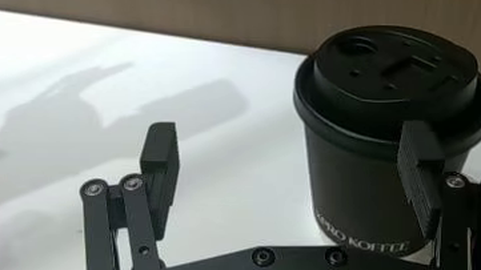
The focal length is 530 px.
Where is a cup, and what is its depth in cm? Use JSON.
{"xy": [360, 146], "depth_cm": 21.4}
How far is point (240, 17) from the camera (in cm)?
45.3
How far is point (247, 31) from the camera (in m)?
0.46
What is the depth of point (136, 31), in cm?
49.9
